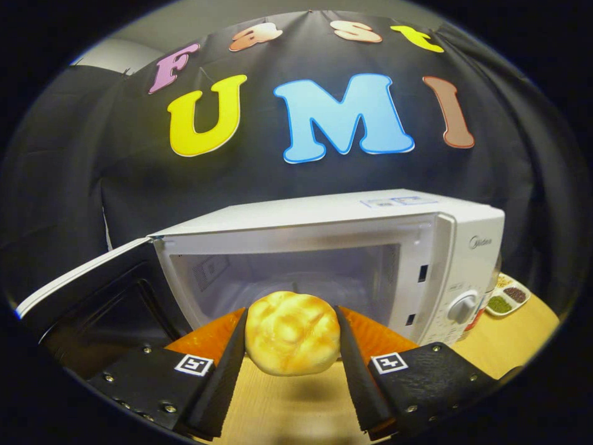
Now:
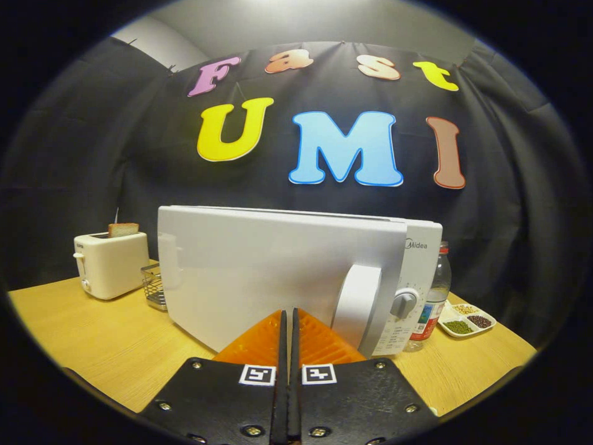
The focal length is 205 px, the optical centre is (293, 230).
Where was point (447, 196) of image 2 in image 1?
[458, 157]
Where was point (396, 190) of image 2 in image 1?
[408, 156]
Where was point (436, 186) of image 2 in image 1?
[447, 147]
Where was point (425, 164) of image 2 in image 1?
[432, 124]
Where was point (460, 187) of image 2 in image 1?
[470, 146]
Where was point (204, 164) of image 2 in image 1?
[183, 161]
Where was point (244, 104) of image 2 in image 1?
[213, 87]
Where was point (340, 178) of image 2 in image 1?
[344, 150]
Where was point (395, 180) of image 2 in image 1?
[406, 144]
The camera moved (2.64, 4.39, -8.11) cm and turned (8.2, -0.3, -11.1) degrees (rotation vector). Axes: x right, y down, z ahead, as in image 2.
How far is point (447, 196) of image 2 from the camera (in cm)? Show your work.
Same point in image 1: (458, 157)
Lens distortion: too large to triangulate
Estimated depth: about 50.8 cm
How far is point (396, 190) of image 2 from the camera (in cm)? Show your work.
Same point in image 1: (408, 156)
Lens distortion: too large to triangulate
Estimated depth: about 53.8 cm
